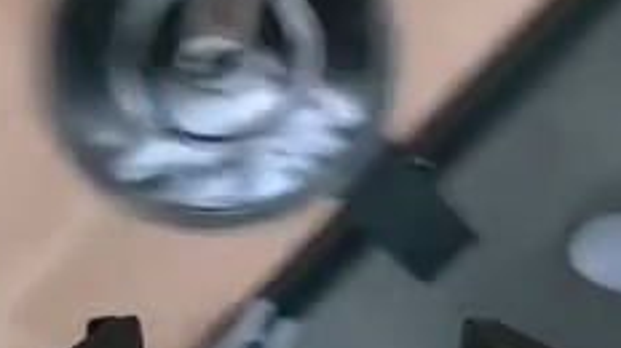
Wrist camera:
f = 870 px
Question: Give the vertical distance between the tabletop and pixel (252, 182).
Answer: It's 8.4 cm up.

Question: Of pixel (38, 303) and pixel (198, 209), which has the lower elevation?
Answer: It's pixel (38, 303).

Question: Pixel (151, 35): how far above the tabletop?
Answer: It's 8.5 cm up.

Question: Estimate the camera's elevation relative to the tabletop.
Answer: The camera is at 26.9 cm.

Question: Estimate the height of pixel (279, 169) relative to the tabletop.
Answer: It's 8.5 cm up.

